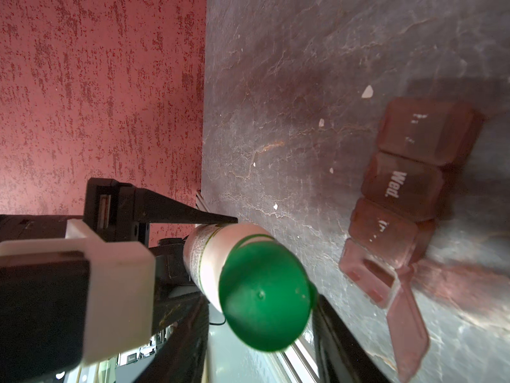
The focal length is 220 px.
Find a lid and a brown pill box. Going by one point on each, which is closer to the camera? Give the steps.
Lid: pixel (266, 289), depth ≈ 8.6 cm
Brown pill box: pixel (430, 131), depth ≈ 10.6 cm
Depths: 8.6 < 10.6
Closer: lid
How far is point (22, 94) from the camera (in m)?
0.474
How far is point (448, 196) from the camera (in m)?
0.119
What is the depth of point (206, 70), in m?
0.550
